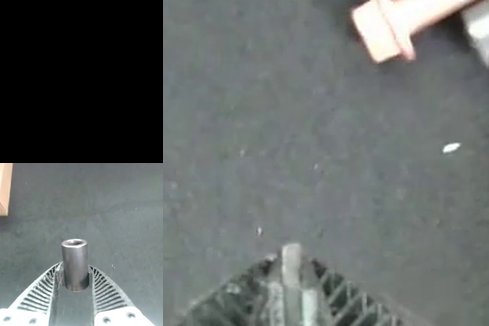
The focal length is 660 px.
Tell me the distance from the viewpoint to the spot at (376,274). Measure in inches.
7.7 inches
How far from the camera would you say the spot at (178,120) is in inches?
6.9 inches
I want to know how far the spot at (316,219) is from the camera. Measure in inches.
7.3 inches
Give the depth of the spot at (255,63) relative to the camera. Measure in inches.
6.6 inches
